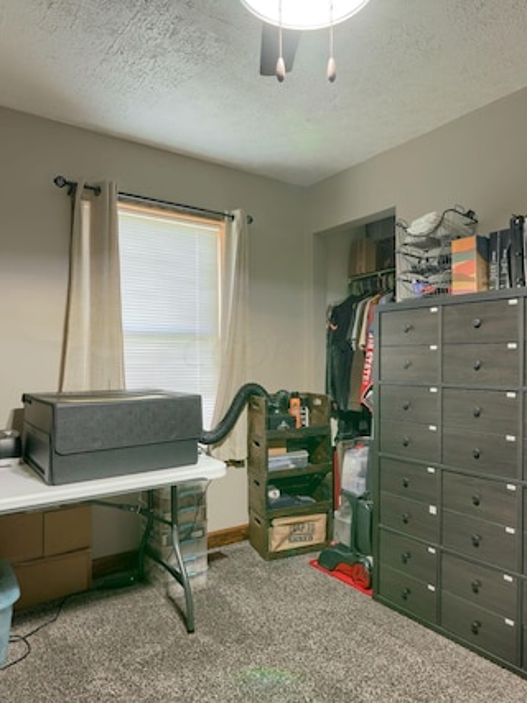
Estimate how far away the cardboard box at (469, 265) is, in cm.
221.1
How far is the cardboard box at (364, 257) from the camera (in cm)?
368.4
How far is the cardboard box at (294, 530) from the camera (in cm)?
308.8
